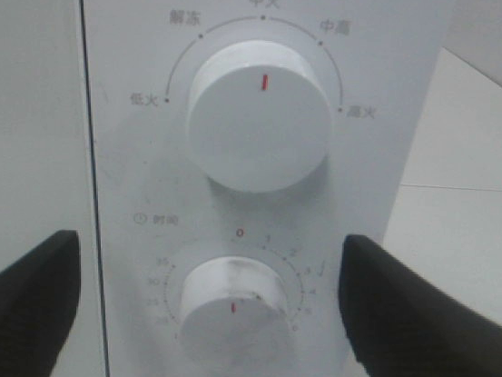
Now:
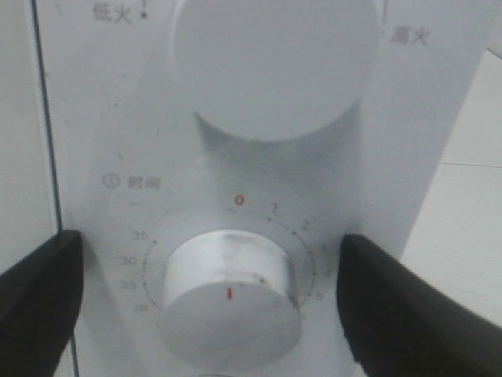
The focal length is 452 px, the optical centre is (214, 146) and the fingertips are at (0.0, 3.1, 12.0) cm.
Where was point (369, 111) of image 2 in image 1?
[336, 163]
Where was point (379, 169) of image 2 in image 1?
[349, 206]
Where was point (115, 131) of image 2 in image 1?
[144, 181]
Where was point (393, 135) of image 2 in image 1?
[356, 181]
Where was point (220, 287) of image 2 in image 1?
[225, 303]
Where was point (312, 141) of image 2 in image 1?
[294, 187]
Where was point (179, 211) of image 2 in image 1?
[193, 242]
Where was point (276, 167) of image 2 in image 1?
[267, 208]
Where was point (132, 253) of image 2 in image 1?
[155, 276]
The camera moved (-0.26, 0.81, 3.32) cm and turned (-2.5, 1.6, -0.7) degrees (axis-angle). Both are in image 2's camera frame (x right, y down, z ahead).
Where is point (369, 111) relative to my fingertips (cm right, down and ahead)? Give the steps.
Match in image 1: (336, 163)
Lens distortion: small
Corrected for the turn = (336, 163) rotated by (2.5, -1.6, 0.7) degrees = (322, 145)
Disparity in x = 322 - 369 = -47 px
Pixels from centre = 322 - 214 = 108 px
Depth = (focal length × move right - pixels from centre × move ahead) / disparity = (452 × (-0.26) - 108 × 3.32) / (-47) = (-117.52 - 358.56) / (-47) = -476.08 / (-47) = 10.1 cm
Right of the camera = (x - centre x) × depth / focal length = (369 - 214) × 10.1 / 452 = 3.5 cm
Down from the camera = (y - centre y) × depth / focal length = (111 - 146) × 10.1 / 452 = -0.8 cm
Offset = (right, down, depth) - fingertips = (3.5, -0.8, 10.1) - (0.0, 3.1, 12.0) = (3.5, -3.9, -1.9) cm
Is that point where the fingertips would close? no
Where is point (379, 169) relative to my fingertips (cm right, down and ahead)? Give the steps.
Match in image 1: (349, 206)
Lens distortion: small
Corrected for the turn = (349, 206) rotated by (2.5, -1.6, 0.7) degrees = (334, 187)
Disparity in x = 334 - 379 = -45 px
Pixels from centre = 334 - 214 = 120 px
Depth = (focal length × move right - pixels from centre × move ahead) / disparity = (452 × (-0.26) - 120 × 3.32) / (-45) = (-117.52 - 398.4) / (-45) = -515.92 / (-45) = 11.5 cm
Right of the camera = (x - centre x) × depth / focal length = (379 - 214) × 11.5 / 452 = 4.2 cm
Down from the camera = (y - centre y) × depth / focal length = (169 - 146) × 11.5 / 452 = 0.6 cm
Offset = (right, down, depth) - fingertips = (4.2, 0.6, 11.5) - (0.0, 3.1, 12.0) = (4.2, -2.5, -0.5) cm
Is that point where the fingertips would close? no
